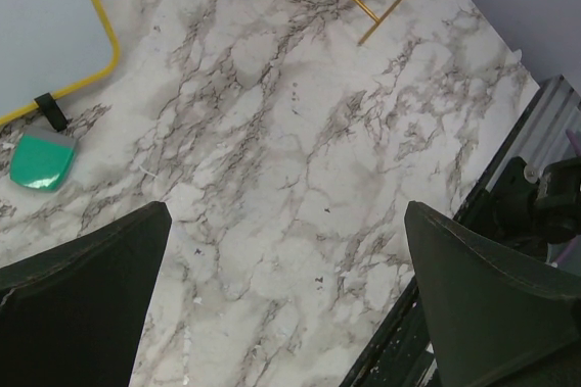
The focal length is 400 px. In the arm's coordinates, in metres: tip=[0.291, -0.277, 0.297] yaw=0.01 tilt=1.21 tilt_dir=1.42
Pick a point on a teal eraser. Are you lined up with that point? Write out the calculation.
Teal eraser: at (43, 156)
Where the gripper would land if it went straight down: (185, 256)
Error right in the image ~ -0.131 m
Error up in the image ~ 0.079 m
Image right, in the arm's axes = (cos(yaw), sin(yaw)) = (cos(0.01), sin(0.01)) = (1.000, 0.010)
Image up, in the arm's axes = (-sin(yaw), cos(yaw)) = (-0.010, 1.000)
Move = error right * image right + error up * image up = -0.131 * (1.000, 0.010) + 0.079 * (-0.010, 1.000) = (-0.132, 0.078) m
Goal = tip + move = (0.291, -0.277) + (-0.132, 0.078) = (0.159, -0.199) m
Distance to move = sqrt((-0.132)**2 + 0.078**2) = 0.153 m
Lined up (within 0.02 m)? 0.153 >= 0.02, so no
